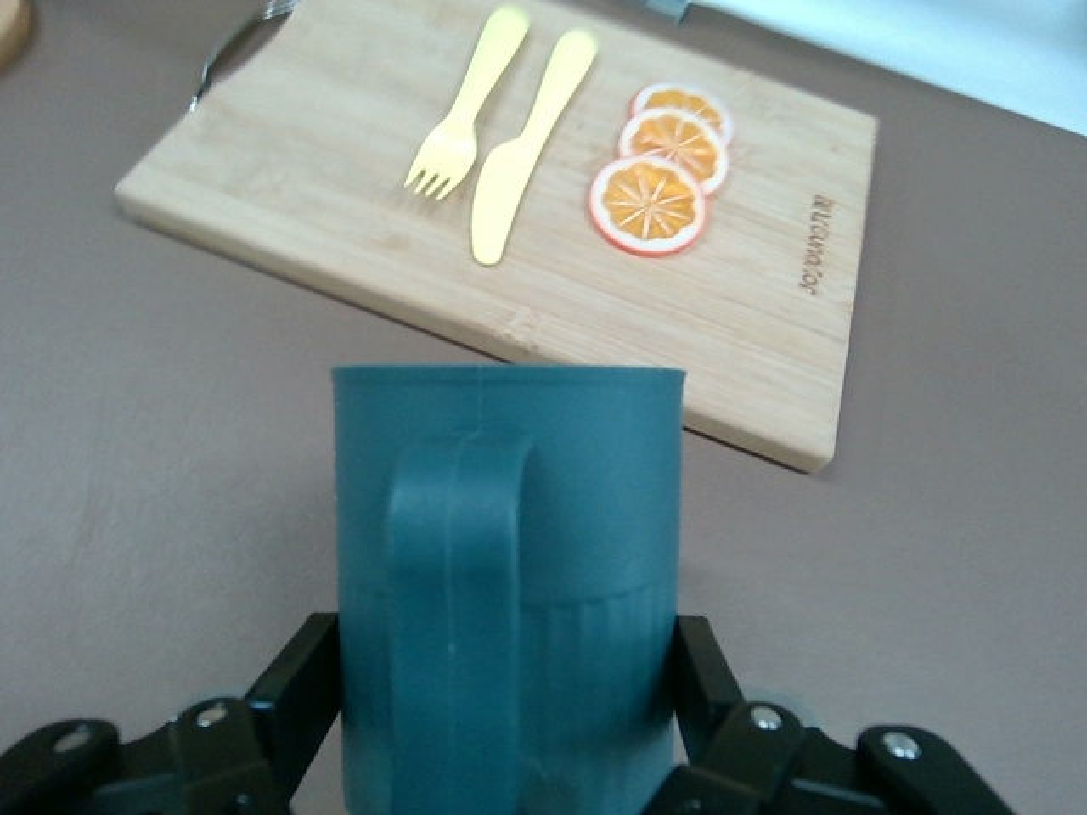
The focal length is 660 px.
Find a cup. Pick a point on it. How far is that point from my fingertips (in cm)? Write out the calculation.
Where the fingertips would meet: pixel (507, 663), depth ≈ 16.4 cm
Cup: pixel (506, 493), depth ≈ 10.0 cm
Ahead = object depth − fingertip depth = 10.0 − 16.4 = -6.4 cm
Right of the fingertips ≈ 0.4 cm
Down from the fingertips ≈ -5.0 cm
Distance = √(ahead² + right² + down²) = √((-6.4)² + 0.4² + (-5.0)²) = 8.1 cm
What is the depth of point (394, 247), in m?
0.287
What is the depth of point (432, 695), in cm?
10.0
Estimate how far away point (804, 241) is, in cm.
32.8
